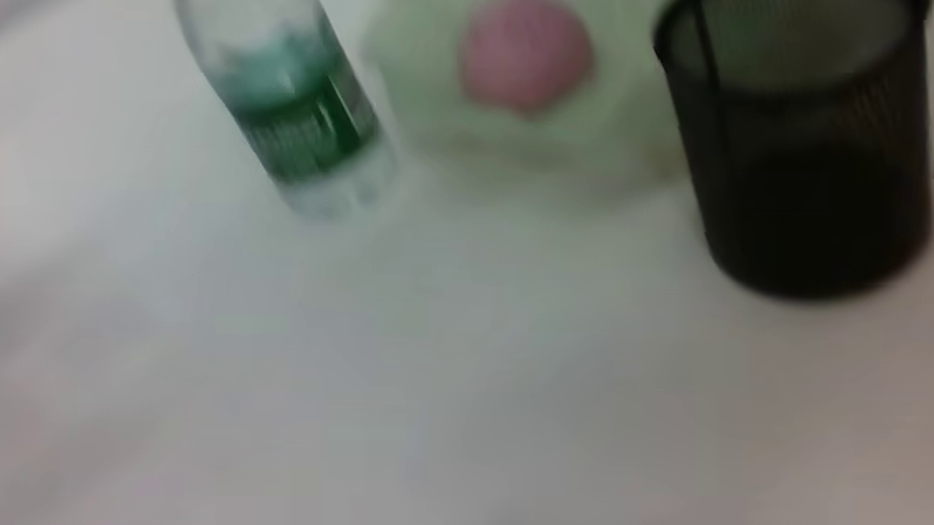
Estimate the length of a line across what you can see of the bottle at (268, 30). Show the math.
Physical size ≈ 5.7 cm
Edge pixels: (201, 68), (318, 3)
Size in pixels = √((318 - 201)² + (68 - 3)²) = 134 px
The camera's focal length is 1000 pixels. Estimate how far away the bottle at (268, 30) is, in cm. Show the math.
Depth = focal length · physical size / size in pixels = 1000 · 5.7 / 134 = 42.5 cm
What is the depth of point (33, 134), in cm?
64.9
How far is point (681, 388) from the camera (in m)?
0.348
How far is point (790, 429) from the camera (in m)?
0.324
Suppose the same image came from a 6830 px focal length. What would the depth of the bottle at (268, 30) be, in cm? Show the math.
Depth = focal length · physical size / size in pixels = 6830 · 5.7 / 134 = 290.5 cm
